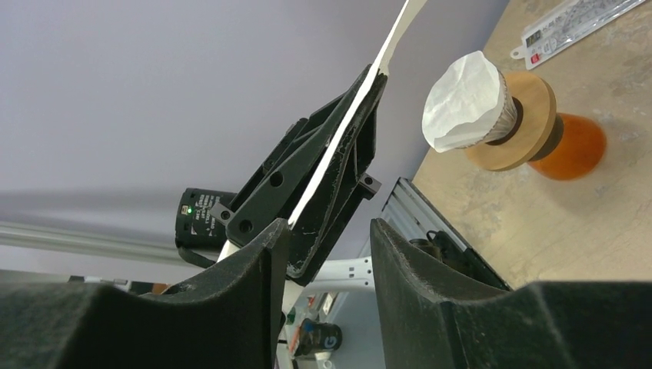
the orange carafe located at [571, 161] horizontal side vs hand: right
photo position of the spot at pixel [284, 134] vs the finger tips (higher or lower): higher
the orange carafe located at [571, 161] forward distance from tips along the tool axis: 210 mm
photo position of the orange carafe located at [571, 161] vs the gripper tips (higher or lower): higher
